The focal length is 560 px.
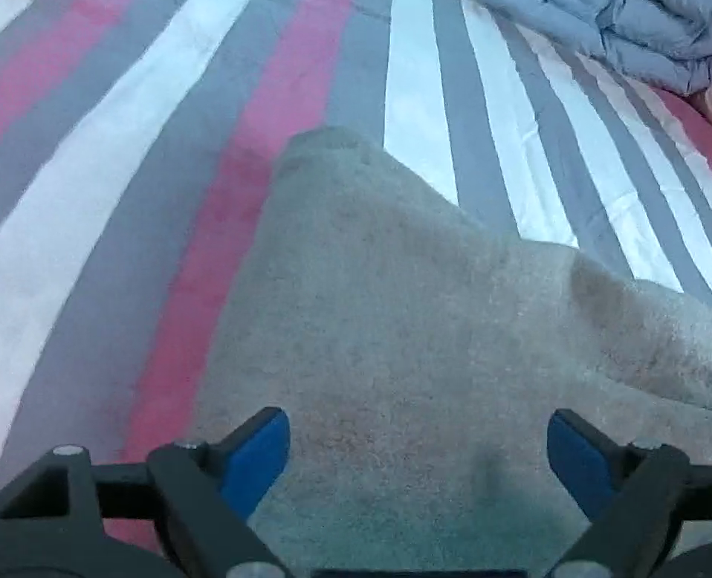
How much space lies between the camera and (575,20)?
0.76 metres

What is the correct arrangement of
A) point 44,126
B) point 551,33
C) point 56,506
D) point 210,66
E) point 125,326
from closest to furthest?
point 56,506 < point 125,326 < point 44,126 < point 210,66 < point 551,33

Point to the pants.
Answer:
(464, 348)

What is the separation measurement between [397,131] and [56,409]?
1.029 feet

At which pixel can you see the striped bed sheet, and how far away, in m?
(85, 200), 0.265 m

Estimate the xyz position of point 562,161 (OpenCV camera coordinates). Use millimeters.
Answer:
(185, -116, 470)

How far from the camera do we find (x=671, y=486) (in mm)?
75

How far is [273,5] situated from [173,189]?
31.4 centimetres

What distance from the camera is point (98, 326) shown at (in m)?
0.22

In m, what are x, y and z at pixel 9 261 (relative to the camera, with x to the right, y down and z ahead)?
(-0.165, -0.012, 0.225)

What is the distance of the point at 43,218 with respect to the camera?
24.7 centimetres

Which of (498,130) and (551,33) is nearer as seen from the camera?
(498,130)

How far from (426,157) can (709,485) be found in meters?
0.35

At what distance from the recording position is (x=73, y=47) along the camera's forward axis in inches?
14.45

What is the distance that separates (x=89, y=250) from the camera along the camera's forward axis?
24.5 centimetres

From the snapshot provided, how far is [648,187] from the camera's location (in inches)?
19.62

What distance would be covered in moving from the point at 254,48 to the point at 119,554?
444mm

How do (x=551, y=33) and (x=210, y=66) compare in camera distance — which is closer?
(x=210, y=66)

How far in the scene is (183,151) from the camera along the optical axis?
318 mm
